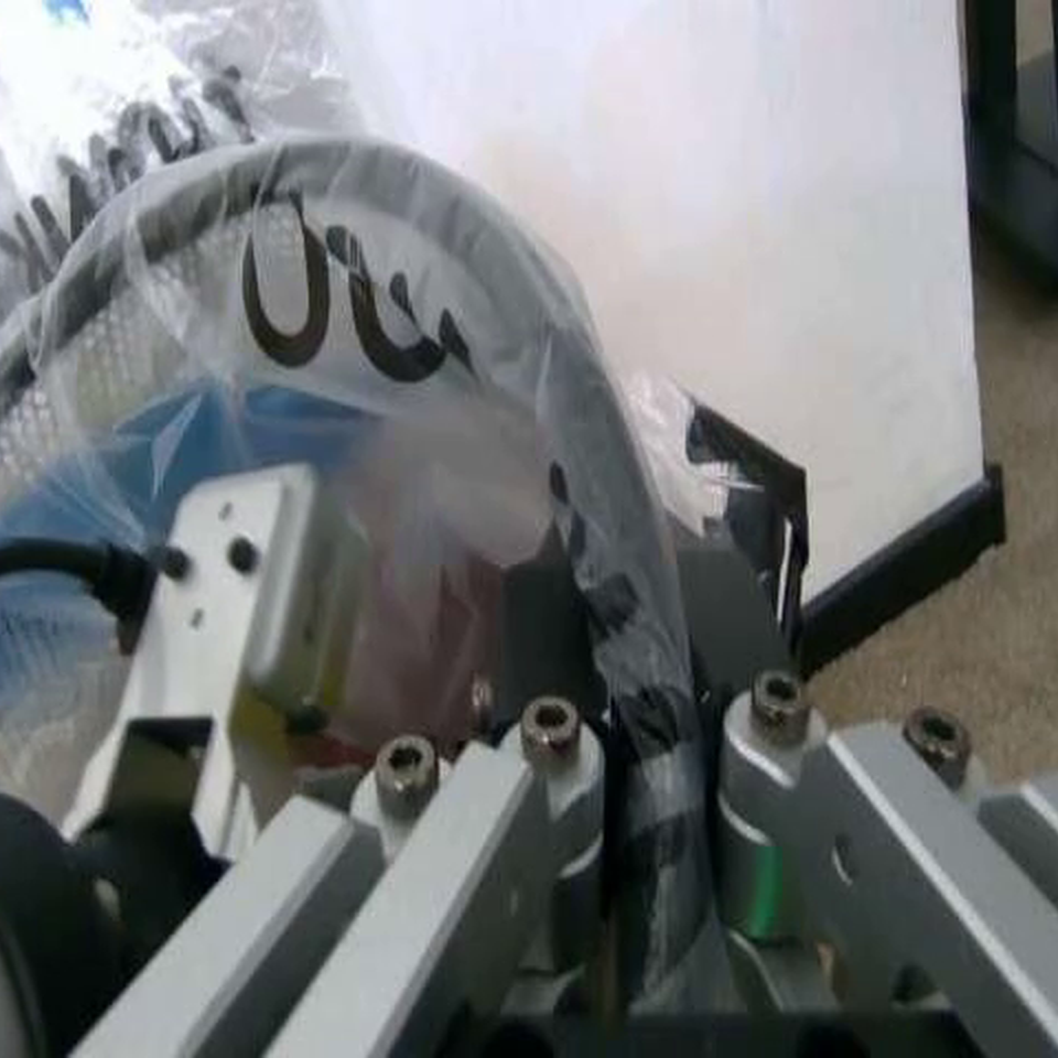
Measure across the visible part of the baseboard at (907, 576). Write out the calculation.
Actual size ≈ 4.9 cm
Edge pixels: (886, 549), (923, 598)
Apparent size = sqrt((923 - 886)^2 + (598 - 549)^2) = 61 px
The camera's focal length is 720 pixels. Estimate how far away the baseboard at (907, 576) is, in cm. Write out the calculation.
Distance from the camera = focal length * actual size / apparent size = 720 * 4.9 / 61 = 57.8 cm
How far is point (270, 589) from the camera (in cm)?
15.6
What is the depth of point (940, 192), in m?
0.467
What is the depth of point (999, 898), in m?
0.064
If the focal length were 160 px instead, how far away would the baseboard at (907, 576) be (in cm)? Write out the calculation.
Distance from the camera = focal length * actual size / apparent size = 160 * 4.9 / 61 = 12.9 cm
